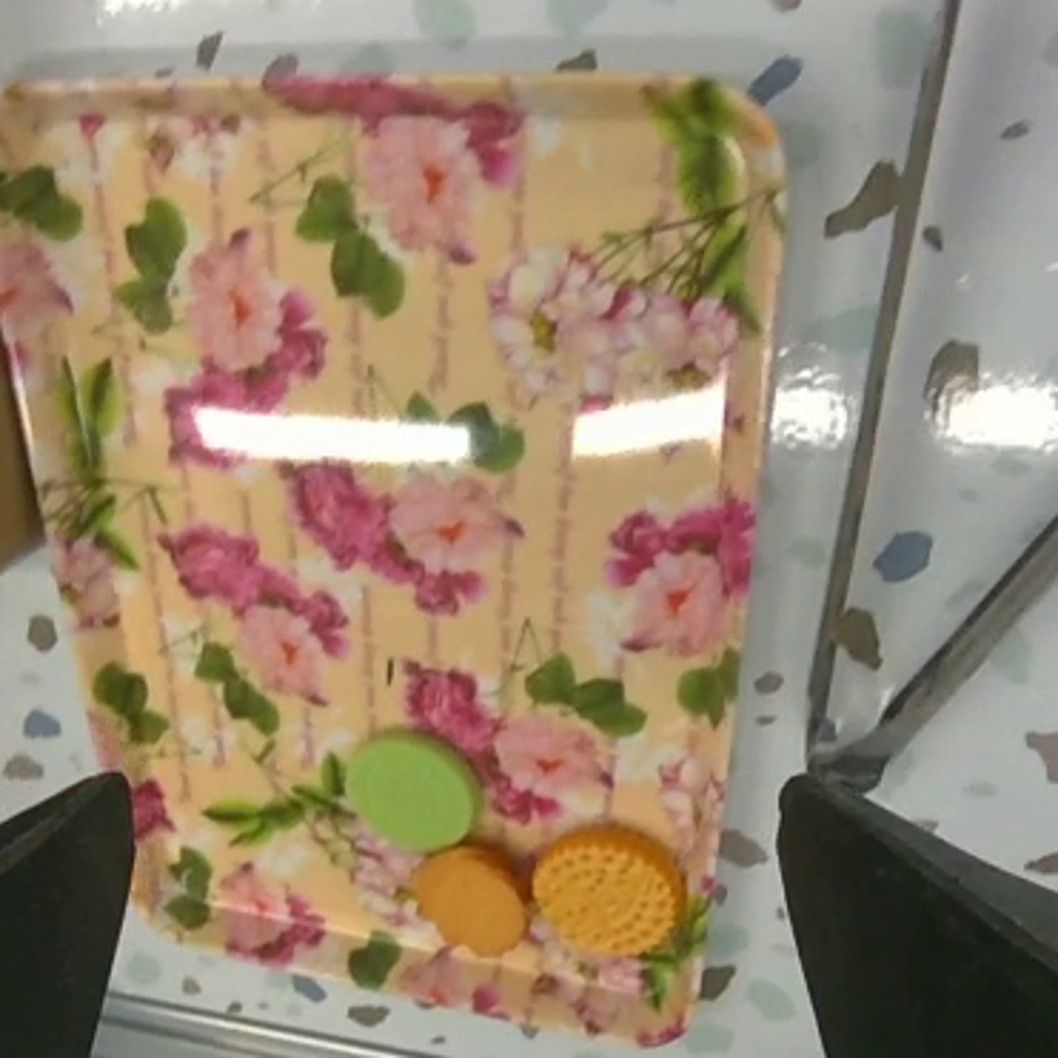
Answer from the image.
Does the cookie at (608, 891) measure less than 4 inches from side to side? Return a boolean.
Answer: True
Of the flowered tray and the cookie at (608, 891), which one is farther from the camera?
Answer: Comparing the flowered tray and the cookie at (608, 891), the more distant object is the cookie.
